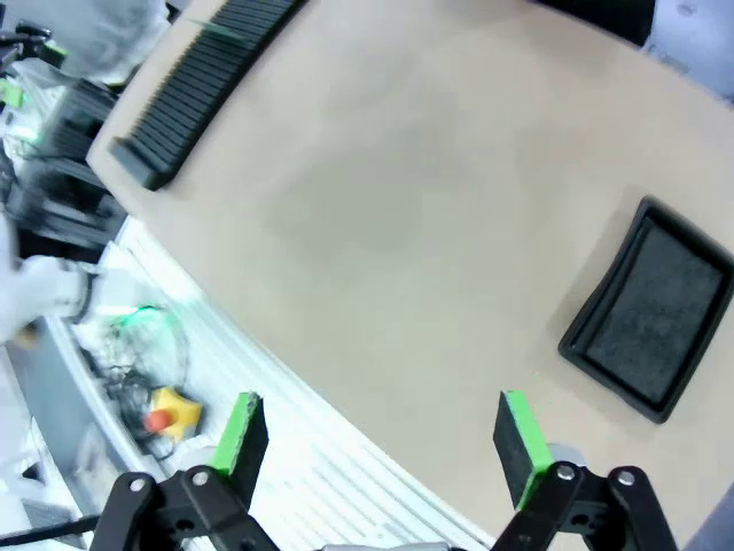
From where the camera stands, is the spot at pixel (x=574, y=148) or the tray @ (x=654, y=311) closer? The tray @ (x=654, y=311).
